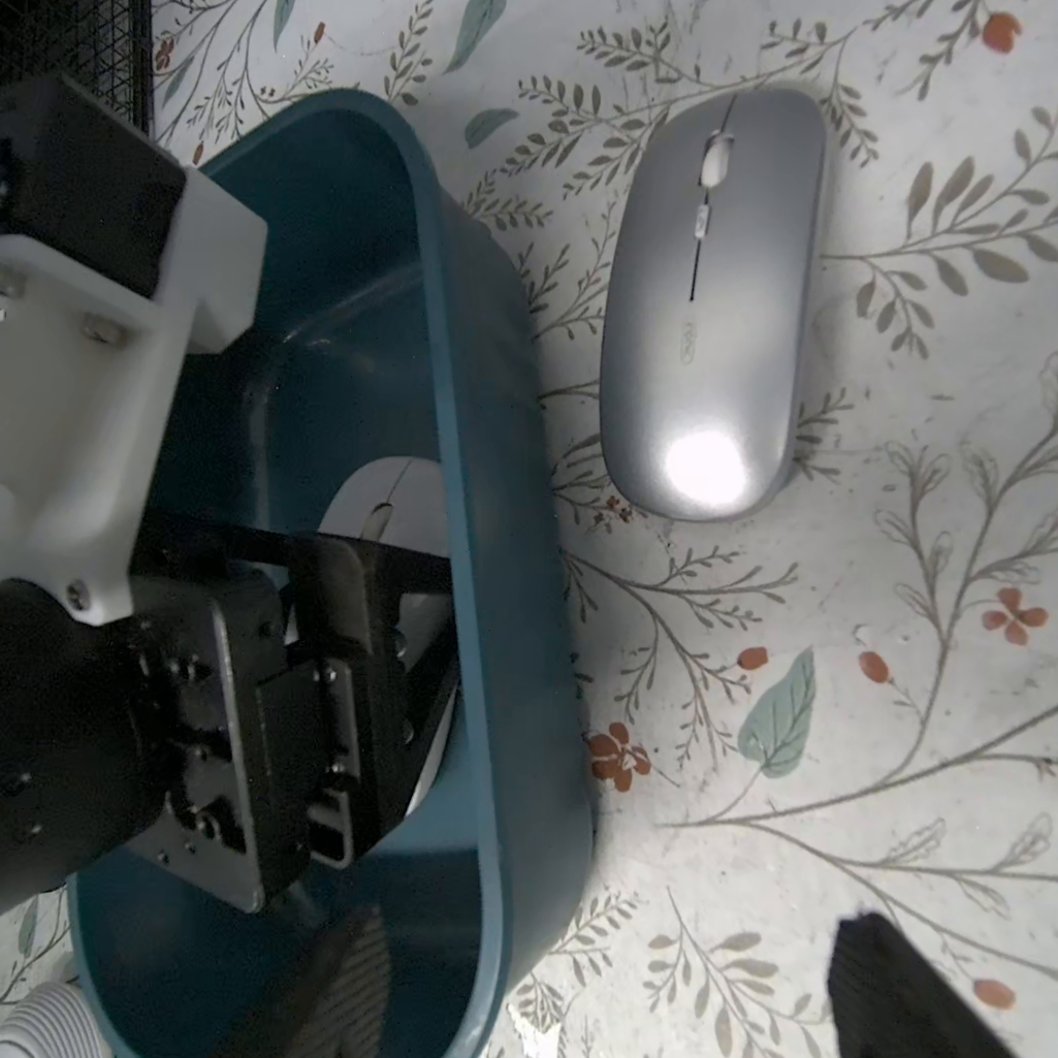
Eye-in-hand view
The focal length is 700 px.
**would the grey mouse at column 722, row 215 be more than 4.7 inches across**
Nope.

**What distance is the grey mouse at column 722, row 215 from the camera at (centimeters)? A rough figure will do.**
18 centimeters.

